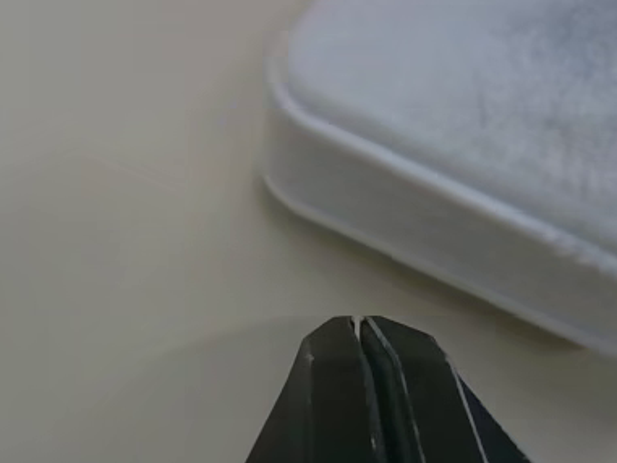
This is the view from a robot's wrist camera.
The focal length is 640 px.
**Question:** What distance is pixel 405,216 from the camera at in m?
**Answer:** Roughly 0.111 metres.

**Question:** I'm checking: pixel 509,102 further than 0.2 metres from the camera? Return a boolean.
**Answer:** False

**Question:** So which is further, pixel 476,433 or pixel 413,243?
**Answer:** Pixel 413,243.

**Question:** What is the depth value of pixel 515,4 in m?
**Answer:** Roughly 0.121 metres.

